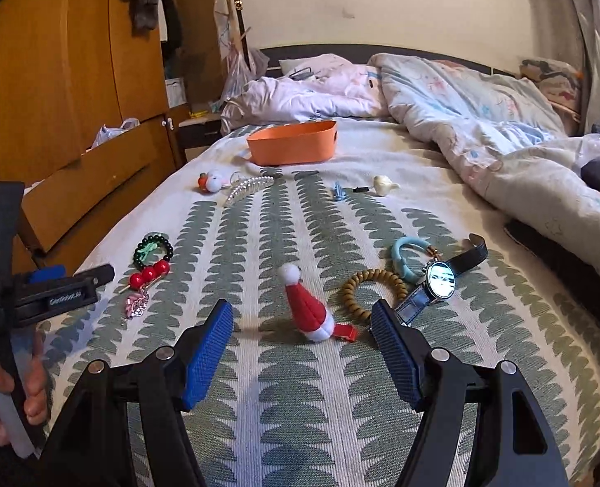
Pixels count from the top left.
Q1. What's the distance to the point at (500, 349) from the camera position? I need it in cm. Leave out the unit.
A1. 14.7

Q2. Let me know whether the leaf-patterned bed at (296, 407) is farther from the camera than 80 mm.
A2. yes

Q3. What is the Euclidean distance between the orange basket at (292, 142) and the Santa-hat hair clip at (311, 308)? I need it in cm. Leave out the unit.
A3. 40.4

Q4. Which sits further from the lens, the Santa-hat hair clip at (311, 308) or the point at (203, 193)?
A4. point at (203, 193)

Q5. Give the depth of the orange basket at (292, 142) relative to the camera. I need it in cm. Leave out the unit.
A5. 49.1

